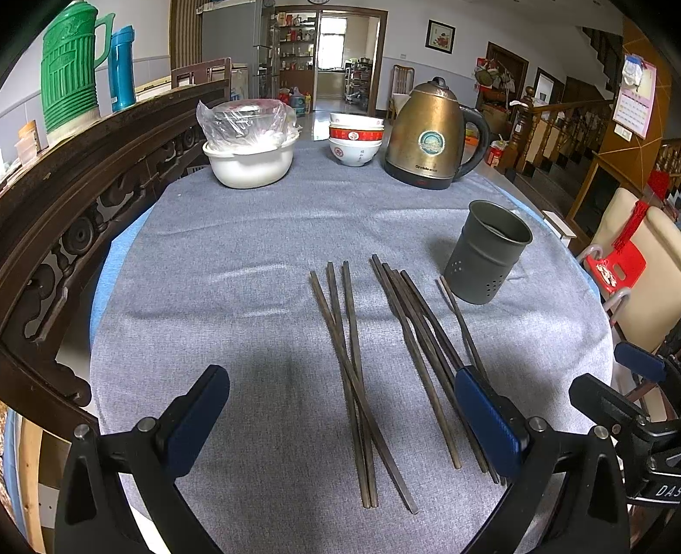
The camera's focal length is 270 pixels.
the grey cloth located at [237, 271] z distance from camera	30 cm.
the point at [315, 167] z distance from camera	52 cm.
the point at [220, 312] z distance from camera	25 cm.
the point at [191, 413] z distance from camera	7 cm.
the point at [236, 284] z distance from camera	28 cm.
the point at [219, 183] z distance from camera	46 cm.
